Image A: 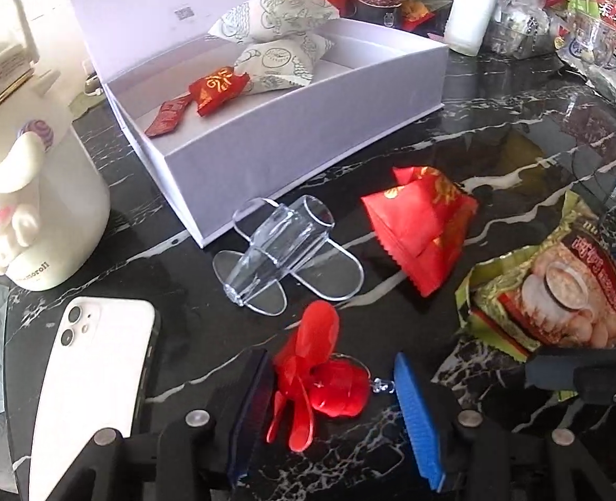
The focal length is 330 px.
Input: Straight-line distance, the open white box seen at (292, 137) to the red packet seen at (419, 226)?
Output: About 8.5 centimeters
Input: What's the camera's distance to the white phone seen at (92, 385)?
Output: About 12.2 centimeters
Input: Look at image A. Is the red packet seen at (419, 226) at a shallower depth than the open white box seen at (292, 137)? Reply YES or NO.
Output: YES
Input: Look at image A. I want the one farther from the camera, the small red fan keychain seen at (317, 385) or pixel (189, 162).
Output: Pixel (189, 162)
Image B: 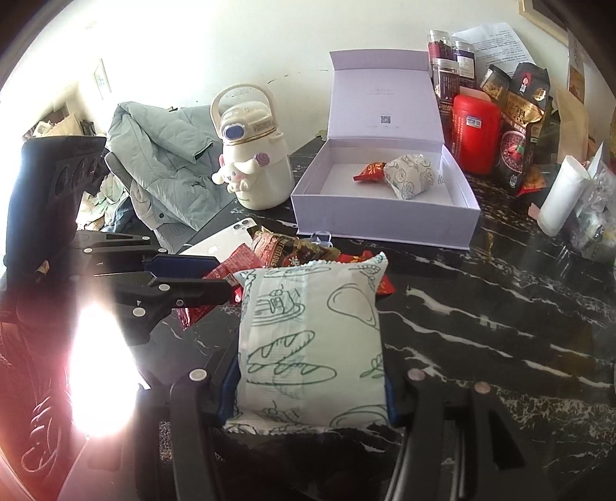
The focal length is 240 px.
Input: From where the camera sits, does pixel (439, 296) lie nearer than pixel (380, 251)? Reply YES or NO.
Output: YES
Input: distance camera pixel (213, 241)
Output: About 32.6 centimeters
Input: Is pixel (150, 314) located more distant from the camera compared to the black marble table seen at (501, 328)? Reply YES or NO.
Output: NO
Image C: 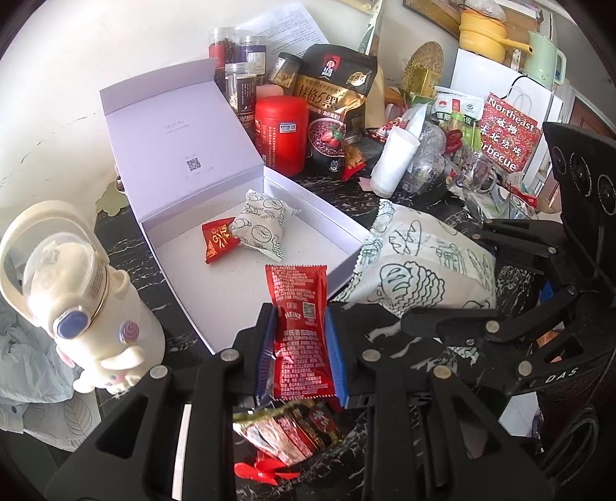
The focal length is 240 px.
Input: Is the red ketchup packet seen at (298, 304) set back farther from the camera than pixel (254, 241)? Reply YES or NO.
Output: NO
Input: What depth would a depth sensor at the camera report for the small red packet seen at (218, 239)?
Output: About 30.0 centimeters
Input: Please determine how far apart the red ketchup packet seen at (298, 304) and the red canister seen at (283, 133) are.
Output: About 35.2 centimeters
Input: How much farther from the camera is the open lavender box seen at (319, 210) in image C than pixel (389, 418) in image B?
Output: 27.3 centimeters
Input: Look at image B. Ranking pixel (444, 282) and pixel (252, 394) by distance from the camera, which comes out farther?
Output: Pixel (444, 282)
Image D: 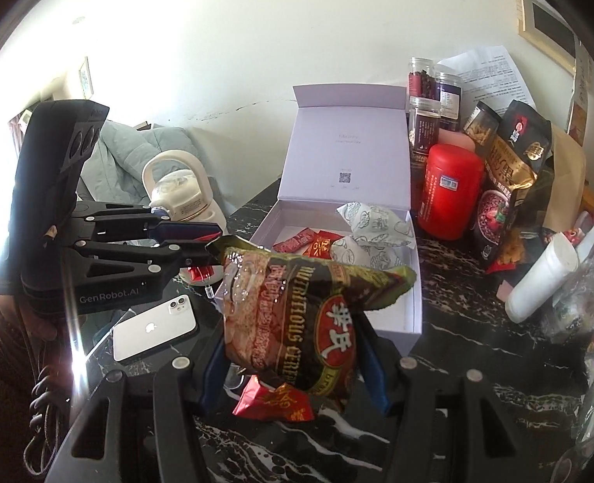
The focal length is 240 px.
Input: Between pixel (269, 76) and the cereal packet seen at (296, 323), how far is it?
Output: About 71.3 centimeters
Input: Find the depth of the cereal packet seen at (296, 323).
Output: About 8.5 centimeters
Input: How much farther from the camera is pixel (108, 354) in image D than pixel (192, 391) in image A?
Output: 12.1 centimeters
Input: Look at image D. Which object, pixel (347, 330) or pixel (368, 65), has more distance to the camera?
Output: Pixel (368, 65)
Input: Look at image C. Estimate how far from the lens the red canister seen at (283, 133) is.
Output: About 38.7 centimeters
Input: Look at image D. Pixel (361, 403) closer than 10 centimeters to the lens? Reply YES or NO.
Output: NO
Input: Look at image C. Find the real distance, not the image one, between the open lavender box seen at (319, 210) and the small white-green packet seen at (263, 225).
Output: About 8.6 centimeters
